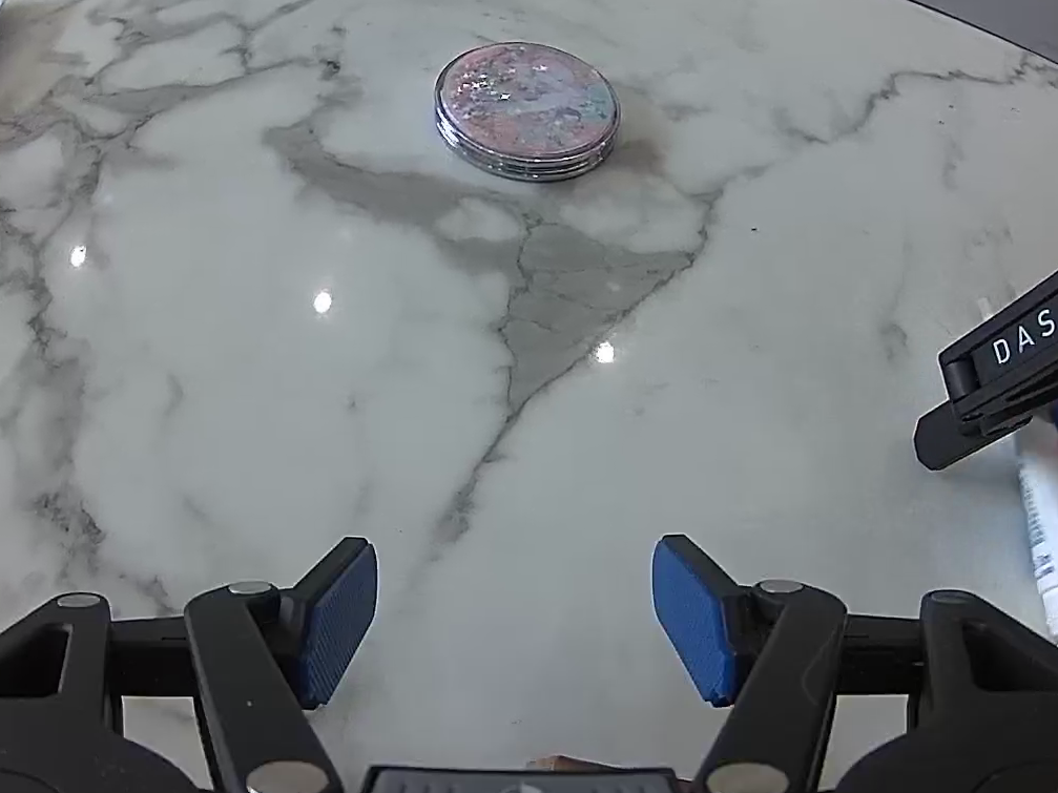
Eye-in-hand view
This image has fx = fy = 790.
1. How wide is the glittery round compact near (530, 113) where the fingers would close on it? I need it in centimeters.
6.7 cm
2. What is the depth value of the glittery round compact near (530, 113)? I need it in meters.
0.273 m
